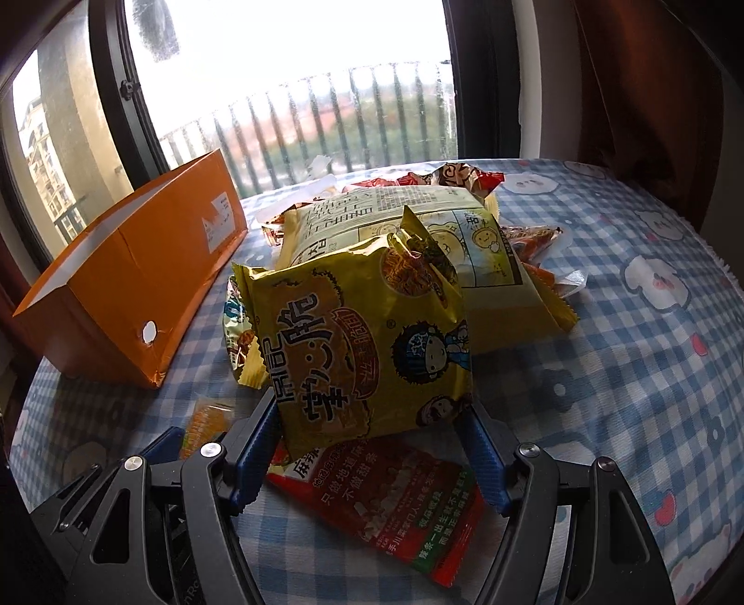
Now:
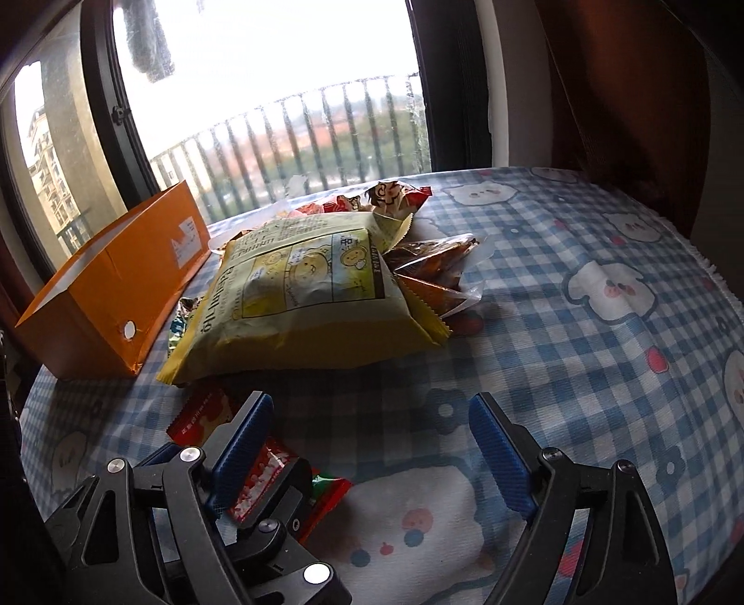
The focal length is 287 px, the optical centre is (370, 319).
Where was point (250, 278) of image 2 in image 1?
[367, 250]
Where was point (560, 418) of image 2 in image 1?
[642, 392]
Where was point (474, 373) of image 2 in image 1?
[574, 354]
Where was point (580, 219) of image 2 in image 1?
[617, 215]
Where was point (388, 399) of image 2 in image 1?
[508, 384]
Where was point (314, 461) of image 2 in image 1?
[452, 458]
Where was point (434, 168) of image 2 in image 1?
[461, 155]
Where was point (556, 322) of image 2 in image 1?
[624, 308]
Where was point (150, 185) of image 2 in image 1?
[160, 164]
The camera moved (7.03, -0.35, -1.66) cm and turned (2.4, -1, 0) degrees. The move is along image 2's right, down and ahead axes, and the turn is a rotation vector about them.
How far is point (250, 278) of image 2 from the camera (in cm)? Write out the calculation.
In image 1: (367, 250)
Lens distortion: too large to triangulate
Depth ~ 15.5 cm
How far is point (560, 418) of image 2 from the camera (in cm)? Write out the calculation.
In image 1: (642, 392)
Lens distortion: too large to triangulate
Depth ~ 12.7 cm
